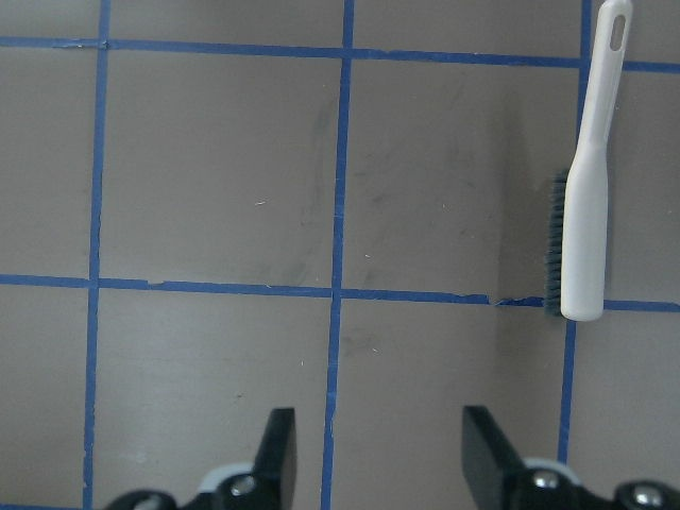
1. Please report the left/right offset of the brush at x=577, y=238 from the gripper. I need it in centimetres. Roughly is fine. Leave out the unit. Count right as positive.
19
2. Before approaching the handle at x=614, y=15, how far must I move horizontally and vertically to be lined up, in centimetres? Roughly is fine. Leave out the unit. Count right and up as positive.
[21, 23]
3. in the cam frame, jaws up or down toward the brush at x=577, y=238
up
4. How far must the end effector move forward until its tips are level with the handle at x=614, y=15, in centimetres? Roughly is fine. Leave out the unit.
27
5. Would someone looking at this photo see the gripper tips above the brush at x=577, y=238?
no
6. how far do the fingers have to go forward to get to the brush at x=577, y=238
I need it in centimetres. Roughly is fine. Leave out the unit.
28
